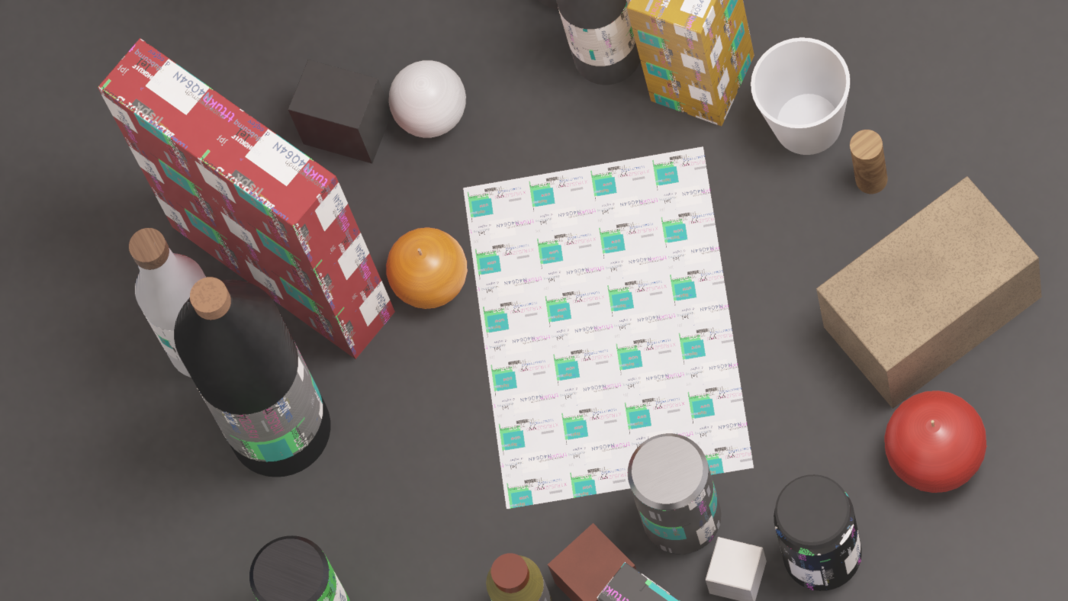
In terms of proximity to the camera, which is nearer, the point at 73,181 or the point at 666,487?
the point at 666,487

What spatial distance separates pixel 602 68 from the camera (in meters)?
3.93

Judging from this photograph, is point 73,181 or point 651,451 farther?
point 73,181

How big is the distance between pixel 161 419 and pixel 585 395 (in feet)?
1.20

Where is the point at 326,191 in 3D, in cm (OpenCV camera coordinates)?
(-16.6, -8.7, 363.2)

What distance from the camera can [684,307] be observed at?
12.706 feet

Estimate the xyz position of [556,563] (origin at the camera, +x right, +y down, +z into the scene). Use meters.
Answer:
(0.019, 0.216, 3.750)

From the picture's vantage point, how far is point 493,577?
3705 mm

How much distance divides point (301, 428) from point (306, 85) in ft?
1.03

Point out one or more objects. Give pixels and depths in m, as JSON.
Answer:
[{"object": "can", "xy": [674, 493], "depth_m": 3.684}]

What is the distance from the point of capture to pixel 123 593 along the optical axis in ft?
12.61

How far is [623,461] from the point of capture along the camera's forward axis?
3.83 m

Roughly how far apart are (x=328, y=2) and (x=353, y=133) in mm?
170

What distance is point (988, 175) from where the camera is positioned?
12.734ft

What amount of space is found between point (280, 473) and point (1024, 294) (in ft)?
2.11

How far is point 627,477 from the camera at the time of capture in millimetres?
3824

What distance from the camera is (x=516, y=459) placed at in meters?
3.84
